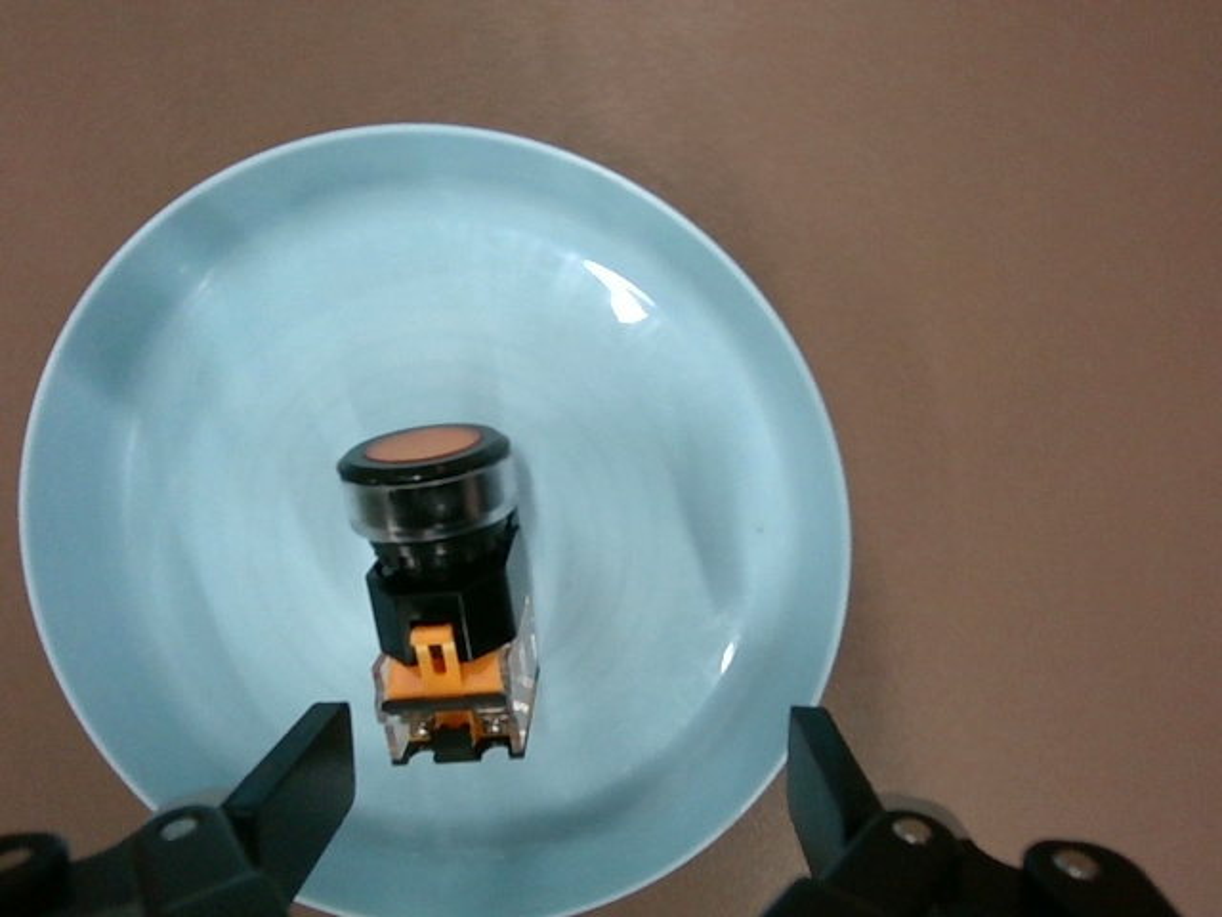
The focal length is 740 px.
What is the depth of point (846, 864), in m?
0.096
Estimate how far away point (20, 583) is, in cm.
18.7
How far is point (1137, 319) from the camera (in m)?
0.174
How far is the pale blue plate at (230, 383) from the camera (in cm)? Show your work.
Real size ~ 18.4 cm
Edges: (20, 521), (848, 521)
Apparent size = 848 - 20 = 828 px
Depth = focal length * real size / apparent size = 740 * 18.4 / 828 = 16.4 cm
